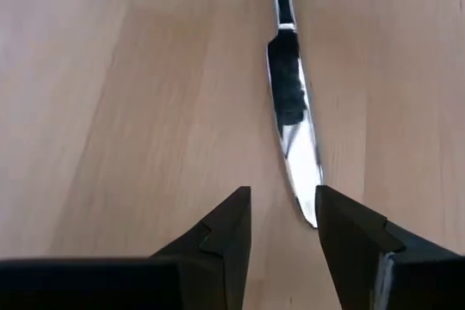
Depth aside, aligning with the silver table knife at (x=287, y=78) needs a move of 0.2 inches right and 1.6 inches up.
The silver table knife has a depth from the camera of 6.0 inches.
